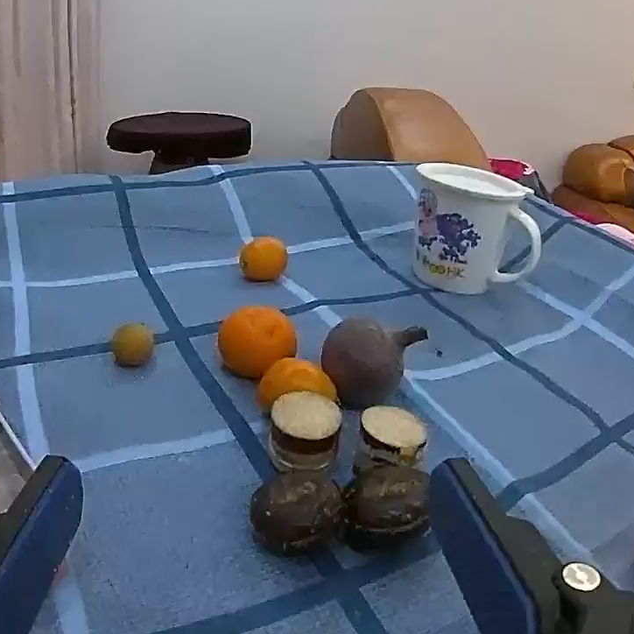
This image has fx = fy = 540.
Operator: If columns are counted from the image's left edge, is the dark brown round fruit at (297, 505)'s column number minus the white enamel mug's positive or negative?
Options: positive | negative
Robot: negative
Operator: At a constant speed, which of the white enamel mug or the dark brown round fruit at (297, 505) would the camera reach sooner if heading straight for it?
Options: the white enamel mug | the dark brown round fruit
Robot: the dark brown round fruit
Operator: Which way would a fan aimed from the dark brown round fruit at (297, 505) at the white enamel mug push the air, left or right as seen by the camera?
Options: left | right
Robot: right
Operator: With pixel rows counted downward from the top edge, which has the larger row number, the dark brown round fruit at (297, 505) or the white enamel mug?
Options: the dark brown round fruit | the white enamel mug
Robot: the dark brown round fruit
Operator: Using a depth slice that isolates whichever of the dark brown round fruit at (297, 505) and the white enamel mug is nearer, would the slice contain the white enamel mug?
Options: yes | no
Robot: no
